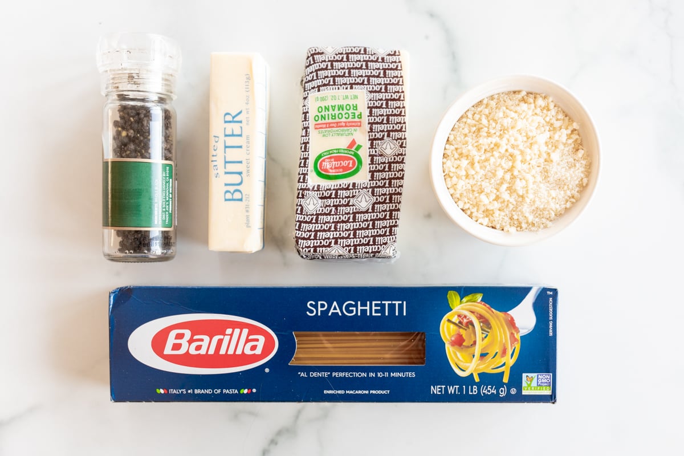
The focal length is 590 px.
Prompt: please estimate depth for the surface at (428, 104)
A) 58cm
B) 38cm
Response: B

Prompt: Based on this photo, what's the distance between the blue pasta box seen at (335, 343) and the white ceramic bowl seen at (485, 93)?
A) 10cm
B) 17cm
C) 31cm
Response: B

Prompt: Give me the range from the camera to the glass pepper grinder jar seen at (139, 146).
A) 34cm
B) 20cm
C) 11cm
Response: A

